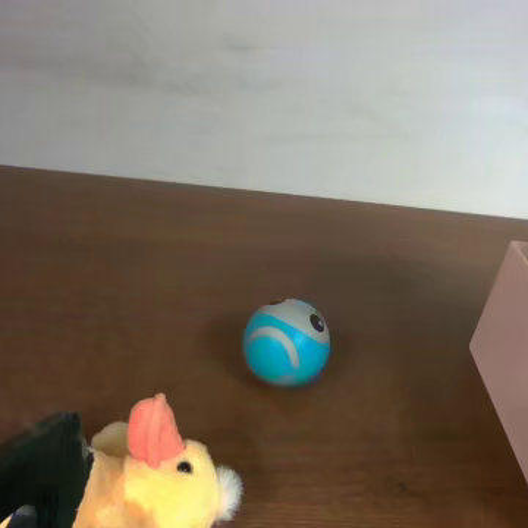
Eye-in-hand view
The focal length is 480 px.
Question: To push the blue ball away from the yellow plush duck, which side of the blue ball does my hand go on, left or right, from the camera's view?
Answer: left

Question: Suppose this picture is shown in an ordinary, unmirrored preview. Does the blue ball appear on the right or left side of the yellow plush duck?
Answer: right

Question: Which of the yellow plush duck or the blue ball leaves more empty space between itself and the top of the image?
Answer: the yellow plush duck

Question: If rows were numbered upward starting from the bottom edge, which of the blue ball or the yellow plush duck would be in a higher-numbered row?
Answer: the blue ball

